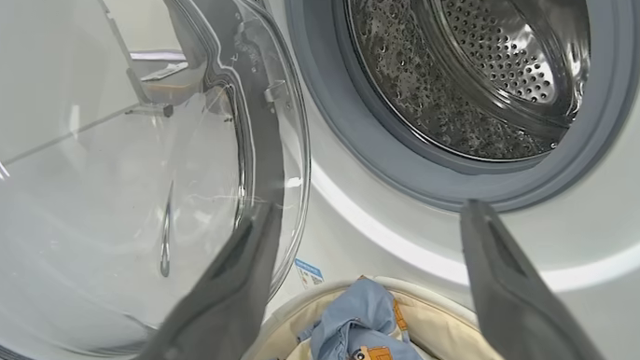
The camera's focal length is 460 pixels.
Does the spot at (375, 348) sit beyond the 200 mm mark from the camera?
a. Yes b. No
a
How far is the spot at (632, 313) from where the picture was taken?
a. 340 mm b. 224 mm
a
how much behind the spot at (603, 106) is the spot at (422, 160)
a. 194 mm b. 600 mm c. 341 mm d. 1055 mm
a
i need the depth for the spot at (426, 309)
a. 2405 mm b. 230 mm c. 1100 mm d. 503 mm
d
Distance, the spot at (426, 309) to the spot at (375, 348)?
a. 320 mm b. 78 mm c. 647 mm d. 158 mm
b
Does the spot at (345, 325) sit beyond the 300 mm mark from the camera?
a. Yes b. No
a
